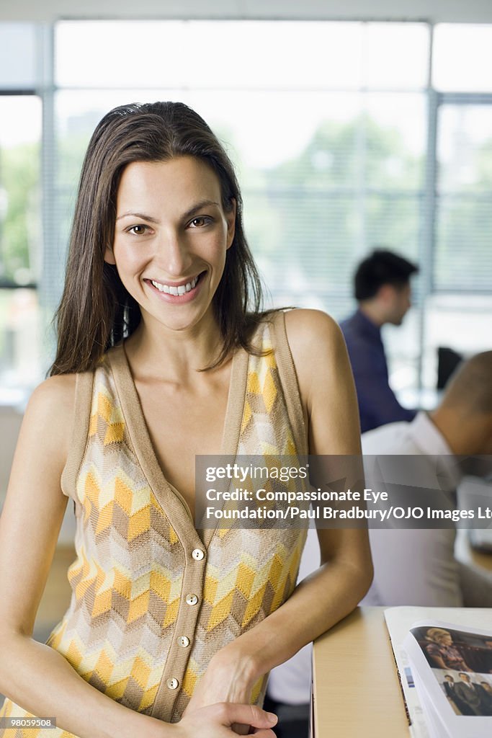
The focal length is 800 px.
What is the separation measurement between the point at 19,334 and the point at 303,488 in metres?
3.68

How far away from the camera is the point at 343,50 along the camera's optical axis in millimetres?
4117

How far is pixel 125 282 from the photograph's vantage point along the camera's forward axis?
3.51 ft

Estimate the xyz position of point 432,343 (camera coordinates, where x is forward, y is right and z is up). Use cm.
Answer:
(432, 101, 14)

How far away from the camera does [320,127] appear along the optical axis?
13.8 feet

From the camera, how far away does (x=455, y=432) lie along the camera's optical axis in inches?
53.6

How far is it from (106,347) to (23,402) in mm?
3262

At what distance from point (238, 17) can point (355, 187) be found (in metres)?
1.06

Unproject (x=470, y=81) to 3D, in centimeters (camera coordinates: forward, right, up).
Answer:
(414, 117, 150)

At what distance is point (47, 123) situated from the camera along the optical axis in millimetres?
4258

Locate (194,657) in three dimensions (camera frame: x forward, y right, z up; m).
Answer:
(1.05, -0.07, -0.38)

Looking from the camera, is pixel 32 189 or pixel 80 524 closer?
pixel 80 524

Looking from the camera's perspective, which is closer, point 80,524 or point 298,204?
point 80,524

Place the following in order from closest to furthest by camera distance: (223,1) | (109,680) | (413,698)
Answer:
(413,698), (109,680), (223,1)

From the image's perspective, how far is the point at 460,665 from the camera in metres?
0.87

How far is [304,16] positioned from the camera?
405 cm

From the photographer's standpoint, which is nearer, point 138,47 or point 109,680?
point 109,680

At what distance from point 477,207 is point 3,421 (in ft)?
8.98

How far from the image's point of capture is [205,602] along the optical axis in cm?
104

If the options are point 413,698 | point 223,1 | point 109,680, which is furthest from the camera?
point 223,1

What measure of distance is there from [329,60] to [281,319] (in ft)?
11.0

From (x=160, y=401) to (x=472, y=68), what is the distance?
143 inches

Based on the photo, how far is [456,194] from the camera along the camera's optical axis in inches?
167
